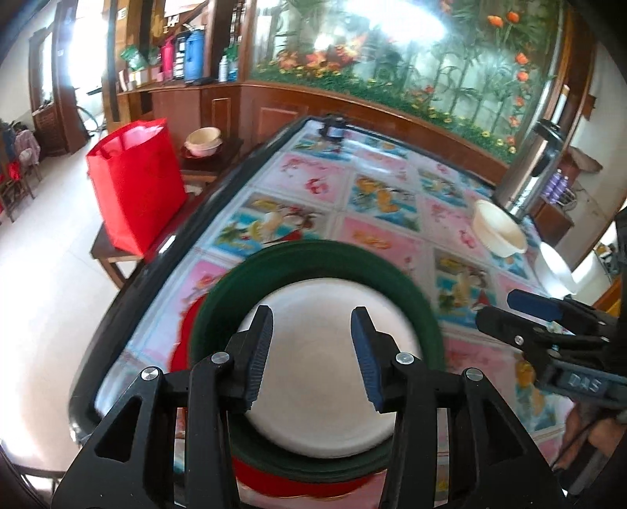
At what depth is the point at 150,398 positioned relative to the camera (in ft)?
0.171

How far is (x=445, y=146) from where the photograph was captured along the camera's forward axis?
1080 mm

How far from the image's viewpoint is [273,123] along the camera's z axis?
1.233 m

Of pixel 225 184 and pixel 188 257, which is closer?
pixel 188 257

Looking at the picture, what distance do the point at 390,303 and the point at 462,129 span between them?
1.391m

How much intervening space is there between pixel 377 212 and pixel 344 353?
0.846ft

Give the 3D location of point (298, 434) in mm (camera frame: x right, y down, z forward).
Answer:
(-8, 109, 119)

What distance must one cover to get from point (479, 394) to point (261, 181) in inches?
14.99

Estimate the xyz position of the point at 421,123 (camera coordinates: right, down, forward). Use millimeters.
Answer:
(582, -704, 1039)

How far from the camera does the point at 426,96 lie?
0.980 metres

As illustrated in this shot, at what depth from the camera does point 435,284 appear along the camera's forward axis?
0.288 m

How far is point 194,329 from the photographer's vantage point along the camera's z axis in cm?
13.3

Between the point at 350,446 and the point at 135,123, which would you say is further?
the point at 135,123

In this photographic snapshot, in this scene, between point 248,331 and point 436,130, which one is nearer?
point 248,331

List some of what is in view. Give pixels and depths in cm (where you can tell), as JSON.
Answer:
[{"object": "red plate", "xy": [184, 345]}, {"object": "dark green plate", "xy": [314, 255], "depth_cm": 18.7}, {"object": "metal flask", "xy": [529, 165]}, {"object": "white plate", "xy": [325, 376], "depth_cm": 15.6}, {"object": "red bag", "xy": [137, 184], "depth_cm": 42.2}, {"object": "flowered cloth", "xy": [376, 204], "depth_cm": 38.0}]

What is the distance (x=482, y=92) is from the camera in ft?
2.770

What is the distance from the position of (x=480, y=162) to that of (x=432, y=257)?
1.227m

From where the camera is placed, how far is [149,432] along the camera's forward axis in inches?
1.59
